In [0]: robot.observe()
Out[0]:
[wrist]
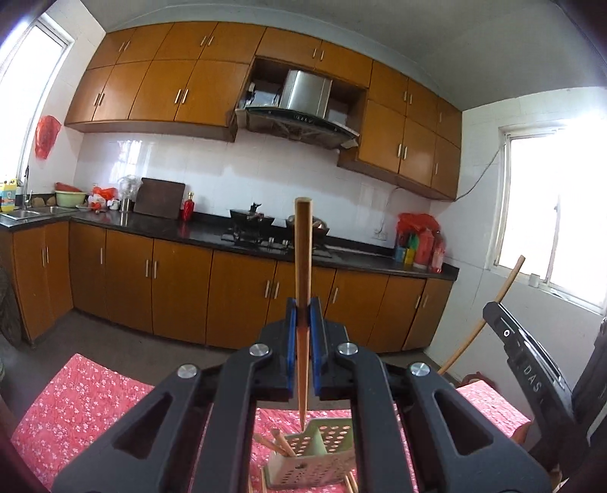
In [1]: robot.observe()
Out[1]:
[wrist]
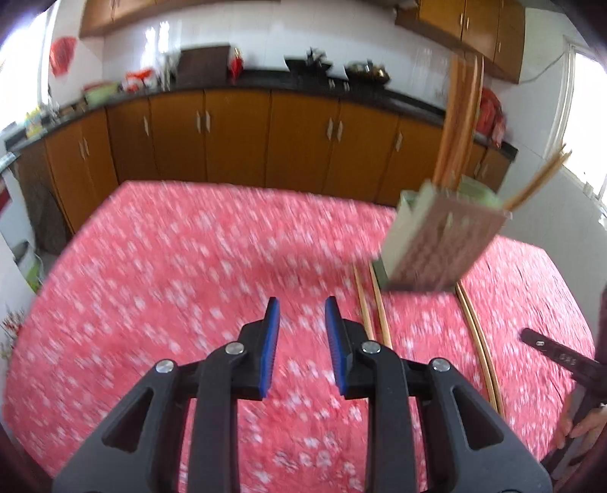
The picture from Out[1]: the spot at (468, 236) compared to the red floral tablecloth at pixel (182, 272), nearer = The spot at (468, 236).
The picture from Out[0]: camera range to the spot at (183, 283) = 1.3 meters.
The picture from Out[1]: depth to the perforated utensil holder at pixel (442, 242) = 0.2 meters.
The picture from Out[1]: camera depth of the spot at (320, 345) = 0.2 meters.
